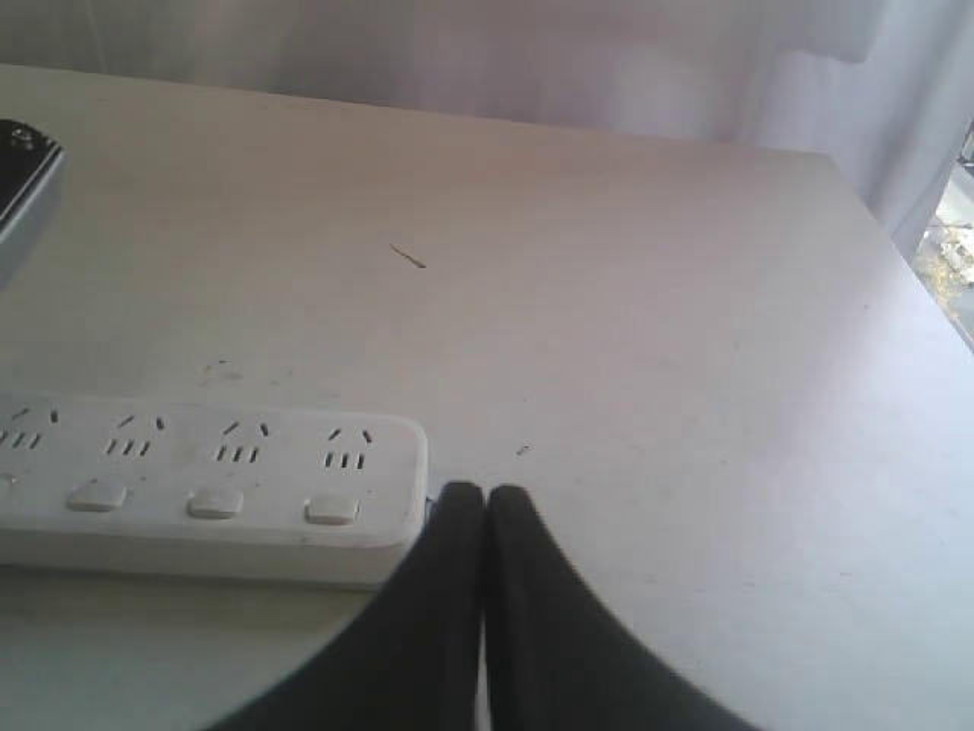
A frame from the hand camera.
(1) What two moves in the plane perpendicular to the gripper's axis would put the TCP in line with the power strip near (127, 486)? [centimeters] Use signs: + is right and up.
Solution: -12.6, -7.4
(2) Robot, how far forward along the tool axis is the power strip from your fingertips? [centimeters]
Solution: 13.5
